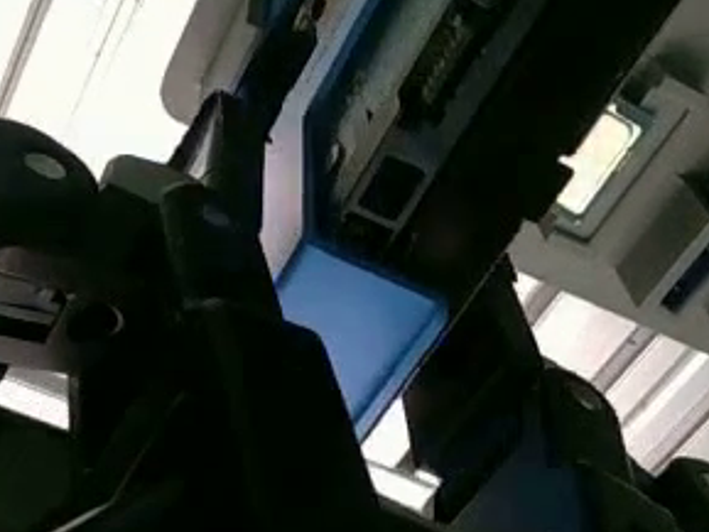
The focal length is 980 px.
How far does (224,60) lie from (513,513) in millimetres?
178

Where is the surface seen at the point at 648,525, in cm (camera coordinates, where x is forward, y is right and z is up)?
(9.6, 2.8, -2.5)

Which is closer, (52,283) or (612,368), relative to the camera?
(52,283)

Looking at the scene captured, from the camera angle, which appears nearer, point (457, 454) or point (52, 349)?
point (52, 349)

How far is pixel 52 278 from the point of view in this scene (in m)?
0.098

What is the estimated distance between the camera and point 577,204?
283 millimetres

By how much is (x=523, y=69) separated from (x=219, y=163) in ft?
0.139

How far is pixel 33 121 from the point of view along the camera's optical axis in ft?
0.920

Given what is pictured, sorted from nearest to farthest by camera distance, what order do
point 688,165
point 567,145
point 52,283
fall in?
point 52,283 < point 567,145 < point 688,165

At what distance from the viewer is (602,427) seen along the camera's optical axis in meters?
0.119

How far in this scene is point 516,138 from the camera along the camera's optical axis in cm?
11.9

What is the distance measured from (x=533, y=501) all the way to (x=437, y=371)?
34 millimetres

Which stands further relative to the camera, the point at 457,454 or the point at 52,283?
the point at 457,454

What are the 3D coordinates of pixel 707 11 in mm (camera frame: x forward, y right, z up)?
(267, 94, 68)

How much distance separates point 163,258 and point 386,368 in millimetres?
33

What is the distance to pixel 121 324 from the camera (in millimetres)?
104

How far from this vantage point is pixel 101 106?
28.0 cm

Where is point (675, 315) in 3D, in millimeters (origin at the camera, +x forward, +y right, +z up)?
(320, 102, -16)

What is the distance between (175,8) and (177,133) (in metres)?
0.038

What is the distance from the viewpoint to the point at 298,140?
0.141 meters

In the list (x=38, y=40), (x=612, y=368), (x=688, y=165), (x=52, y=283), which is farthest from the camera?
(x=612, y=368)

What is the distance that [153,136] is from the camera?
0.936 ft
